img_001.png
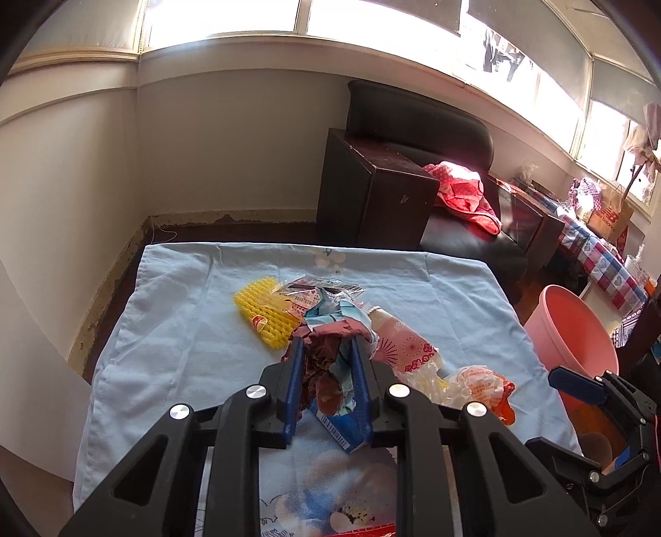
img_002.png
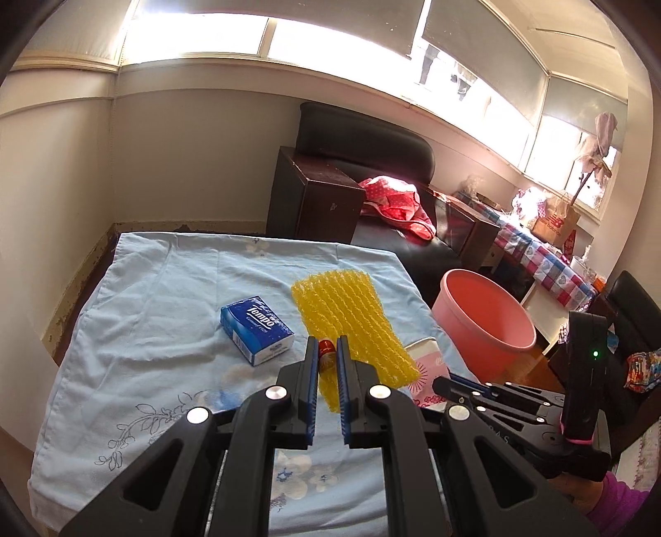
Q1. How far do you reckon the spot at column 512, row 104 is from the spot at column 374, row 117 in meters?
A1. 1.423

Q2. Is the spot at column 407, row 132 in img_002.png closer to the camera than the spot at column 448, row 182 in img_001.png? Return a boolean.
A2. False

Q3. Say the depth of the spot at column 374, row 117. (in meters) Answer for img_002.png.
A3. 1.179

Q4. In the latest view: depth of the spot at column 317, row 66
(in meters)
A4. 0.997

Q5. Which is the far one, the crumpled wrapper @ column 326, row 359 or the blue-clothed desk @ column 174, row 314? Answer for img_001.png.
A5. blue-clothed desk

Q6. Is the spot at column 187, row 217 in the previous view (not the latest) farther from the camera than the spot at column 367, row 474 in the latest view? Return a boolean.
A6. True

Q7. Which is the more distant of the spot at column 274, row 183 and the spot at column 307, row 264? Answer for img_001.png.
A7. spot at column 274, row 183

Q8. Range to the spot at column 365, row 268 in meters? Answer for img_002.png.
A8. 0.463

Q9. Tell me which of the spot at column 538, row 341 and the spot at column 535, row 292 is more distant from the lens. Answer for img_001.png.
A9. spot at column 535, row 292

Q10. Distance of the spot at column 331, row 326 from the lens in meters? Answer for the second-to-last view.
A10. 0.124

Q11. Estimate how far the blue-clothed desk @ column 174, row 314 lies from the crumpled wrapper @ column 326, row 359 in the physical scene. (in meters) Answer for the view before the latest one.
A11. 0.200

